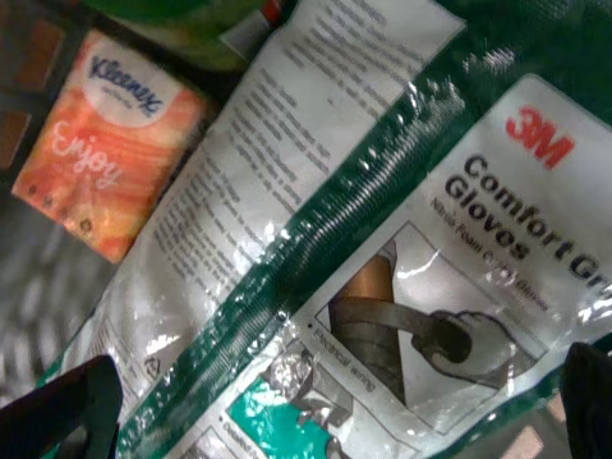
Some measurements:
Operator: Could you tell me whether the orange box near x=127, y=116 would fit into a gap 12 cm wide? Yes or no?
Robot: Yes.
Operator: How far from the camera would you say the orange box near x=127, y=116 is in centimetres? Leave out the unit.
Robot: 15
Operator: Along its longest axis, how long is the orange box near x=127, y=116 in centimetres? Leave out the unit.
Robot: 7
